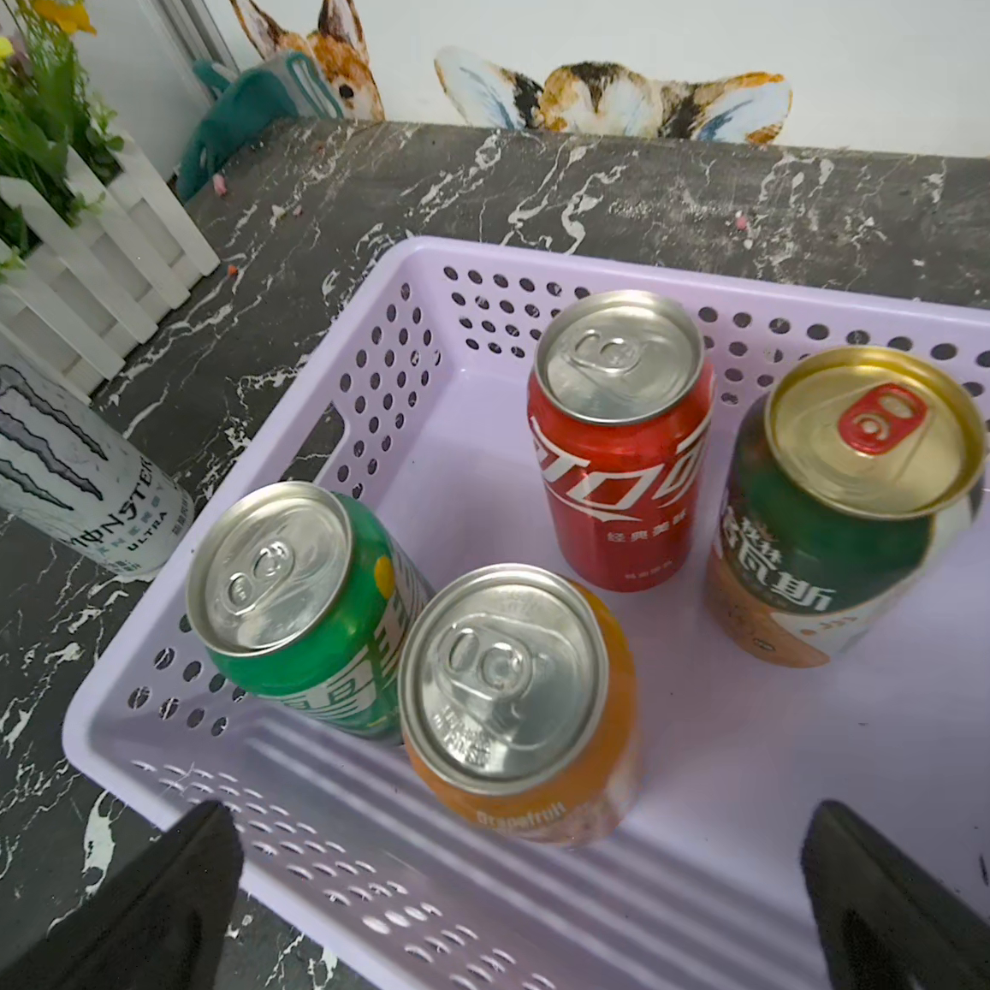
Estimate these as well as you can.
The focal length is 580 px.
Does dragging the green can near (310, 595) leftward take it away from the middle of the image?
Yes
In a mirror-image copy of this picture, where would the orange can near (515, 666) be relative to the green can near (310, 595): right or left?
Left
